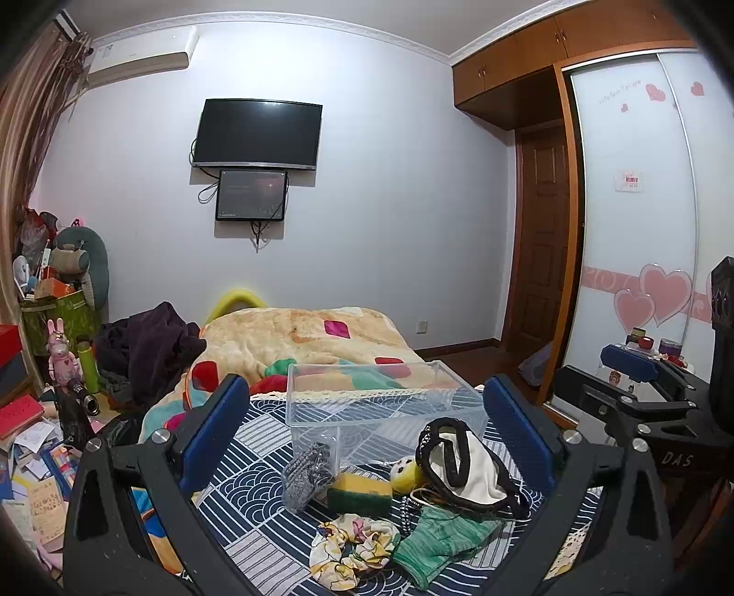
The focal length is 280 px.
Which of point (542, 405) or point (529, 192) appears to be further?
point (529, 192)

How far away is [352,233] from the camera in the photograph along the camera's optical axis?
1749 mm

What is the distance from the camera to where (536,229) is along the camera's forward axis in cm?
198.5

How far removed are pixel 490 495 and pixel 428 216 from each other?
1.919 m

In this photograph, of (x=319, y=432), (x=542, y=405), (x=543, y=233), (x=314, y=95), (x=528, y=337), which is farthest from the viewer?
(x=528, y=337)

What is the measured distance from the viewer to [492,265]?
90.05 inches

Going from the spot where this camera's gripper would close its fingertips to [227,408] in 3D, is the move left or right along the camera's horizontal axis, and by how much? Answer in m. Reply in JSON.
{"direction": "left", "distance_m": 0.052}

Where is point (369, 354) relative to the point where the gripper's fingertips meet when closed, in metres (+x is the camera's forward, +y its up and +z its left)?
(0.684, -0.134, -0.007)

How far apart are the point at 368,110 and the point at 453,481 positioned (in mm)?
1985

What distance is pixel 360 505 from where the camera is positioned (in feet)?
0.719

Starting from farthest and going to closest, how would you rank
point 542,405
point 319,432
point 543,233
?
point 543,233 → point 542,405 → point 319,432

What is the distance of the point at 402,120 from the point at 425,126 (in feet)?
0.666

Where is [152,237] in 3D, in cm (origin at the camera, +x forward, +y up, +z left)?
(126.2, 34.2, 124.9)

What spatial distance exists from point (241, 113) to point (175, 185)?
0.569m

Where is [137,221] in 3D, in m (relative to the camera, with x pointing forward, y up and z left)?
(1.198, 0.441, 1.343)

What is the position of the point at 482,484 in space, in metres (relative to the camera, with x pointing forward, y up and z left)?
(0.219, -0.188, -0.115)

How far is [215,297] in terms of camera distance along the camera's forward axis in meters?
1.494

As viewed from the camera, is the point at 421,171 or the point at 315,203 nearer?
the point at 315,203

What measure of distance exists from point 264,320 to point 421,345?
150.6cm

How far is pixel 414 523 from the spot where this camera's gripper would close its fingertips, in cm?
18.4

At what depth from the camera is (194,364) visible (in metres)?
0.664

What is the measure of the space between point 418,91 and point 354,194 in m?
1.021

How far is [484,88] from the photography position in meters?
1.503

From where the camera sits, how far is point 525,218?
2.082 metres

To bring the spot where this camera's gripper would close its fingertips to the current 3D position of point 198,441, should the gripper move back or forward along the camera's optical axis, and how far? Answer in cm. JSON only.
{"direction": "back", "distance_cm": 6.3}

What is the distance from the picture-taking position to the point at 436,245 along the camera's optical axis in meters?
2.012

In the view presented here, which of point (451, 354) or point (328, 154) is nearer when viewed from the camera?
point (328, 154)
